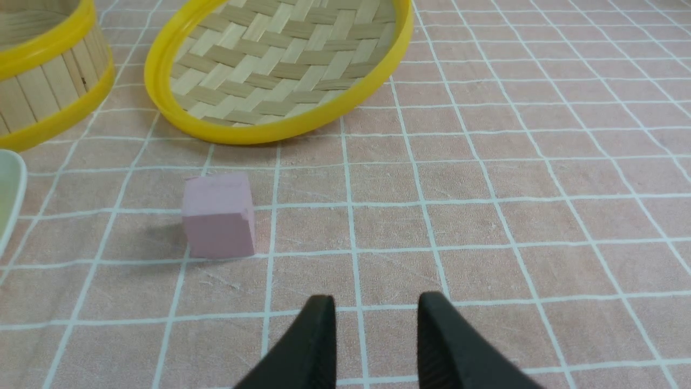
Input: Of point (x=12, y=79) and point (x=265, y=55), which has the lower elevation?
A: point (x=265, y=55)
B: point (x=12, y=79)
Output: A
